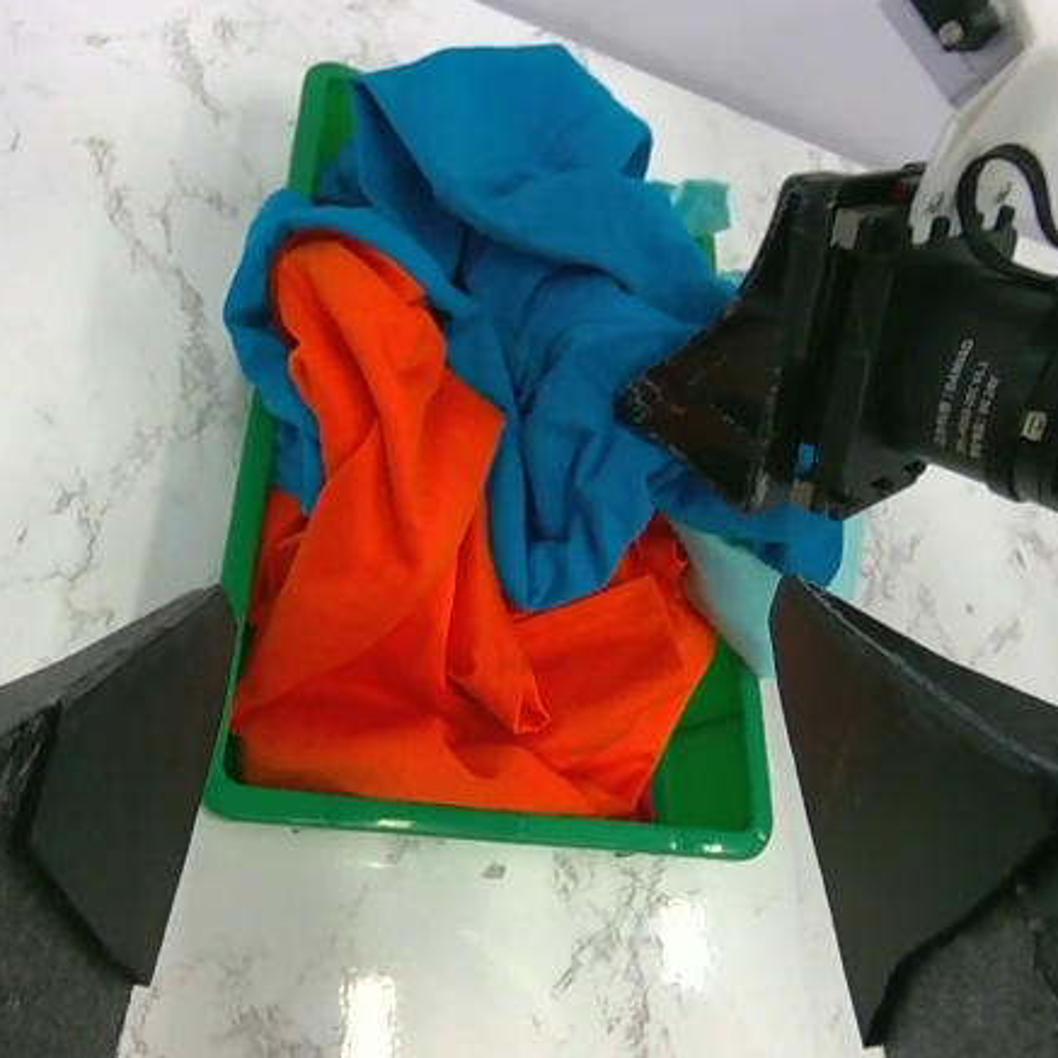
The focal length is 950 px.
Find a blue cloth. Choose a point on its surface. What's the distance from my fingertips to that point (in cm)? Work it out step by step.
Where the fingertips would meet: pixel (496, 604), depth ≈ 14.9 cm
Blue cloth: pixel (490, 165), depth ≈ 35.4 cm
Forward = object depth - fingertip depth = 35.4 - 14.9 = 20.5 cm
Right of the fingertips ≈ -0.5 cm
Down from the fingertips ≈ -13.8 cm
Straight-line distance = sqrt(forward^2 + right^2 + down^2) = sqrt(20.5^2 + (-0.5)^2 + (-13.8)^2) = 24.7 cm
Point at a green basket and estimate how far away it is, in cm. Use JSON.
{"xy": [713, 783], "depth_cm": 42.7}
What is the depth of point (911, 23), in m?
0.24
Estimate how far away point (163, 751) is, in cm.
11.9
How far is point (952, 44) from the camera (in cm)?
23.5
